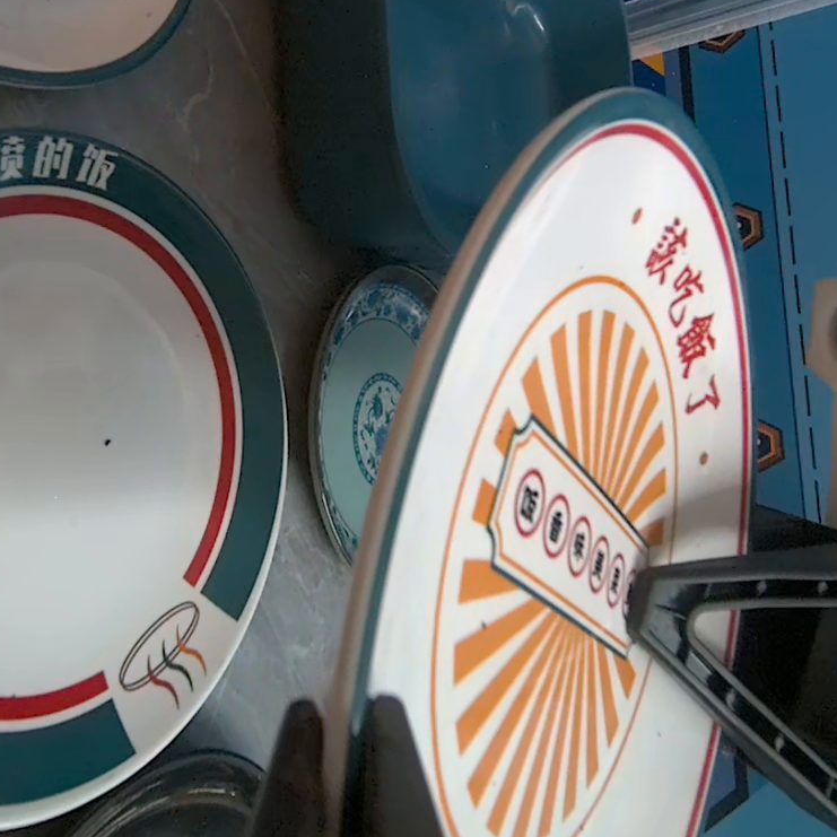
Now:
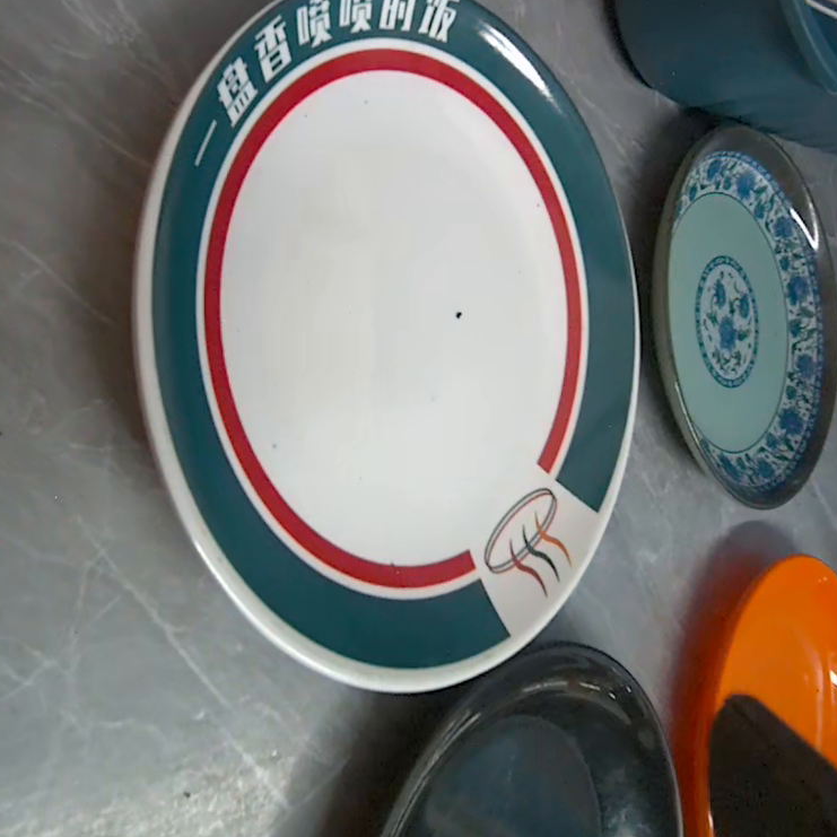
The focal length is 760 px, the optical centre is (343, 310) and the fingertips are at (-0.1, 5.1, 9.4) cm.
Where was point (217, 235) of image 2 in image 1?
out of view
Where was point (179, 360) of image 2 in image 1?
out of view
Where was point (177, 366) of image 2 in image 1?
out of view
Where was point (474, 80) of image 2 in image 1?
[136, 224]
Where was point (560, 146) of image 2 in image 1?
[221, 285]
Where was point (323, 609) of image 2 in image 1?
out of view
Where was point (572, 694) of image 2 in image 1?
[205, 801]
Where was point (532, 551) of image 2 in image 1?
[169, 665]
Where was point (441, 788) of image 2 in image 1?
out of view
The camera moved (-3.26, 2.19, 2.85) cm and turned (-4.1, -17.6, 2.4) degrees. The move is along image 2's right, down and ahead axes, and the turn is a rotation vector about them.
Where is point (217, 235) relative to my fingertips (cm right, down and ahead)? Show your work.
In image 1: out of view, so can't triangulate
Depth ≈ 18.4 cm
Right of the camera = (x - centre x) · depth / focal length = (217 - 343) · 18.4 / 760 = -3.1 cm
Down from the camera = (y - centre y) · depth / focal length = (235 - 310) · 18.4 / 760 = -1.8 cm
From the fingertips = (right, down, depth) - fingertips = (-3.1, -1.8, 18.4) - (-0.1, 5.1, 9.4) = (-3.0, -6.9, 9.0) cm
Between the fingers? no
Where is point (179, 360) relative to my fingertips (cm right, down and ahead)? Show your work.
In image 1: out of view, so can't triangulate
Depth ≈ 16.9 cm
Right of the camera = (x - centre x) · depth / focal length = (179 - 343) · 16.9 / 760 = -3.6 cm
Down from the camera = (y - centre y) · depth / focal length = (360 - 310) · 16.9 / 760 = 1.1 cm
From the fingertips = (right, down, depth) - fingertips = (-3.6, 1.1, 16.9) - (-0.1, 5.1, 9.4) = (-3.5, -4.0, 7.5) cm
Between the fingers? no
